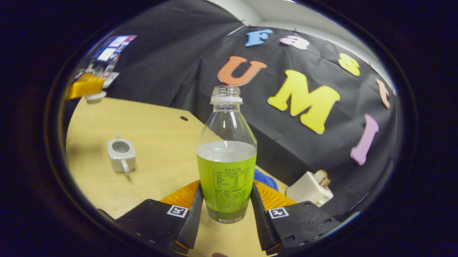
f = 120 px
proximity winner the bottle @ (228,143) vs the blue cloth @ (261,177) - the bottle
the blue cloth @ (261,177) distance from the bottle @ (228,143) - 35 cm
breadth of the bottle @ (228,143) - 5 cm
